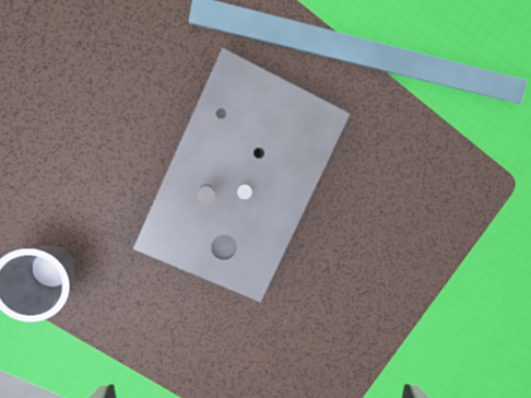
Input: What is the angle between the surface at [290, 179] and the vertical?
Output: 90 deg
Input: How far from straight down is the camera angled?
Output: 9 deg
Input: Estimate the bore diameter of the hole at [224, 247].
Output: 2.1 cm
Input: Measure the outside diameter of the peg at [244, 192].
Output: 1.1 cm
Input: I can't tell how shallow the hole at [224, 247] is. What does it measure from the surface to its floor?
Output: 0.7 cm
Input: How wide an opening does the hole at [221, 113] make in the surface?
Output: 0.8 cm
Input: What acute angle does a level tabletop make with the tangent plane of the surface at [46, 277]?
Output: 1 deg
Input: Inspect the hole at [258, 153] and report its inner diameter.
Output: 0.9 cm
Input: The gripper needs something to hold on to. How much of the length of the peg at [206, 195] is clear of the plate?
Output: 2.9 cm
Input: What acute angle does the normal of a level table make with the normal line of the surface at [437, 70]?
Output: 0 deg
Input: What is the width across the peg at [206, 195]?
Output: 1.3 cm
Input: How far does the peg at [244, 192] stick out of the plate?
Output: 0.9 cm
